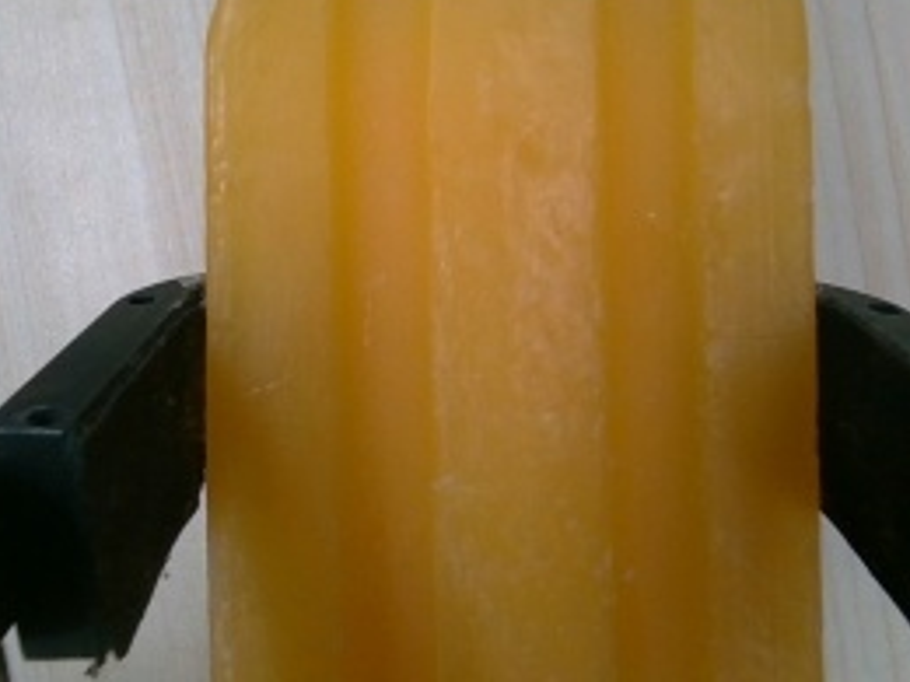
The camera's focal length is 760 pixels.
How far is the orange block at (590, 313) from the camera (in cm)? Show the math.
Real size: about 6.2 cm
Edge pixels: (208, 313), (810, 313)
Size in pixels = 810 - 208 = 602 px
Distance = focal length * real size / size in pixels = 760 * 6.2 / 602 = 7.8 cm
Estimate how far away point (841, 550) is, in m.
0.175
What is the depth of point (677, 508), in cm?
7.7
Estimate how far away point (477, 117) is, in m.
0.077
